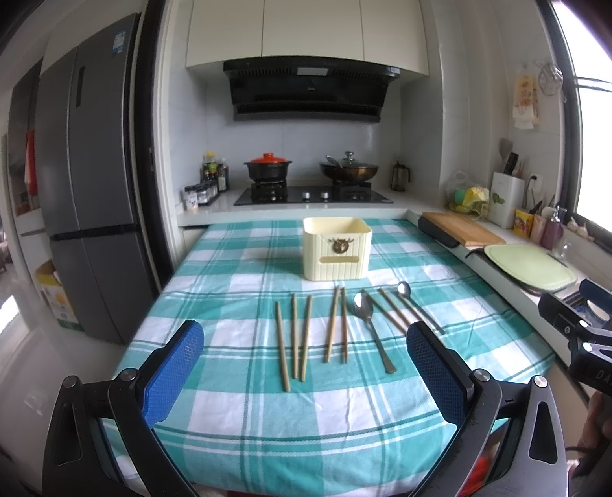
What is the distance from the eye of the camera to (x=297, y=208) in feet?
3.292

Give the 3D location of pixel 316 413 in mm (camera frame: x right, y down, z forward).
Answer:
(14, 225, 276)

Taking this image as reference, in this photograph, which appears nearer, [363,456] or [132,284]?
[363,456]

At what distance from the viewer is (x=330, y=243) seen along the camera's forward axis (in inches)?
22.16

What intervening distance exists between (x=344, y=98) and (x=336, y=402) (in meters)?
1.428

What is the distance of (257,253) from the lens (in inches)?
29.46

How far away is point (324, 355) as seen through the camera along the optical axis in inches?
15.10

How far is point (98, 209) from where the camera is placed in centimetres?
83.6

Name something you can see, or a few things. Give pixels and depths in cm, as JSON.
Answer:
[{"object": "table", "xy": [242, 426], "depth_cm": 25.2}]

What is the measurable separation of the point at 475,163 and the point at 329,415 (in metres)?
1.295

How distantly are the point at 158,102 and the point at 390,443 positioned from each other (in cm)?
116.9

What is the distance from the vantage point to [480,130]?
2.933 feet

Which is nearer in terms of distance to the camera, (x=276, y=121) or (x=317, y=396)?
(x=317, y=396)

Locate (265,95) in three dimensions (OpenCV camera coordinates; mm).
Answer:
(-222, -855, 1154)

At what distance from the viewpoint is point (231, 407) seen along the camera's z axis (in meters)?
0.280

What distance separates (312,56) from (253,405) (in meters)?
1.308

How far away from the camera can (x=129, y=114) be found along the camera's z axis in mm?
688

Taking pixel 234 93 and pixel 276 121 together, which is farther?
pixel 276 121
